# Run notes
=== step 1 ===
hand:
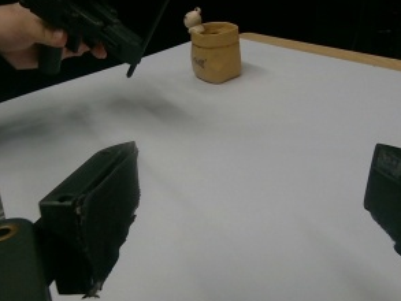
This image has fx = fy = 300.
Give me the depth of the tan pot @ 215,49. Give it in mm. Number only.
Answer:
432
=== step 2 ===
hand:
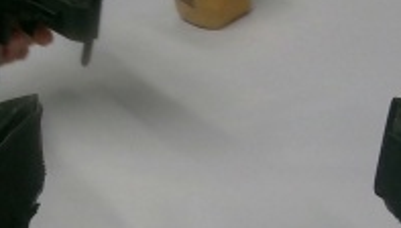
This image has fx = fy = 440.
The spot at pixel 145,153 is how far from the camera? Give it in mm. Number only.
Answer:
326
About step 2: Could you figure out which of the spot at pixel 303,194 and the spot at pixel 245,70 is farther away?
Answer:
spot at pixel 245,70
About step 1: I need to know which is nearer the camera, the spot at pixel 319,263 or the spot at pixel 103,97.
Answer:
spot at pixel 319,263
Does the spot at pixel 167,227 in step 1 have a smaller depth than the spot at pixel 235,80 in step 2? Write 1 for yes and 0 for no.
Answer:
1
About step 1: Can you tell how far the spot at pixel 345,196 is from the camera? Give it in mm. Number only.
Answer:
236
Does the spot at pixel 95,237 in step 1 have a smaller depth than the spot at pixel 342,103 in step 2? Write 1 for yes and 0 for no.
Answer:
1
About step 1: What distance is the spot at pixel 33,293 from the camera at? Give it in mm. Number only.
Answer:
51
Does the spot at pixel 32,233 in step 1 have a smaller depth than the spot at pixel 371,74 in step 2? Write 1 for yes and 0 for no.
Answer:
1
